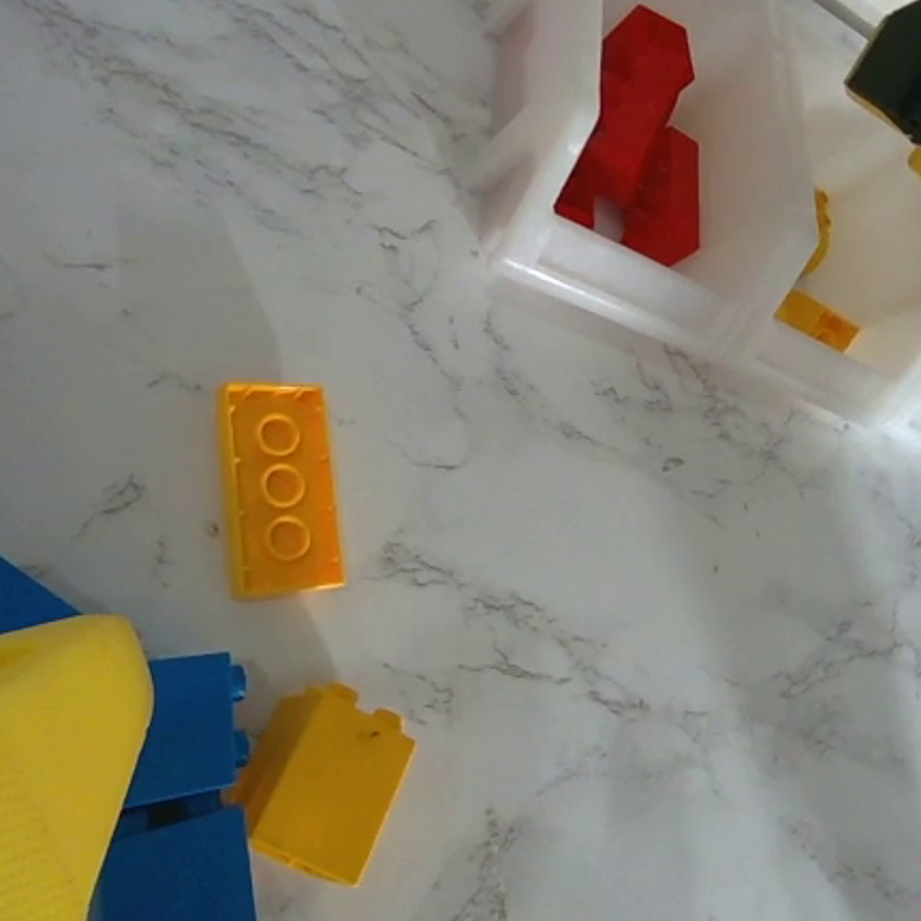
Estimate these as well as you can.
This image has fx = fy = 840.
Suppose a robot drags the red lego at pixel column 661, row 221 a little to the right. Relative to the image, is that toward the centre or away from the centre?
away from the centre
If a background remover erased everything farther away than the nearer of the yellow lego at pixel column 276, row 449 and the red lego at pixel column 661, row 221, would the yellow lego at pixel column 276, row 449 be erased?
no
In a re-render with exponential distance fog, which would show weaker contrast, the yellow lego at pixel column 276, row 449 or the red lego at pixel column 661, row 221?
the red lego
If motion from the yellow lego at pixel column 276, row 449's position to the red lego at pixel column 661, row 221's position continued one more equal step, would it end up to the left or right of the red lego at pixel column 661, row 221?
right
Reading the image line by line, starting at the top like a page of text, which of the yellow lego at pixel column 276, row 449 or the red lego at pixel column 661, row 221 comes earlier?
the red lego
Starting a slow upward pan at the bottom of the picture, which would a viewer see before the other: the yellow lego at pixel column 276, row 449 or the red lego at pixel column 661, row 221?
the yellow lego
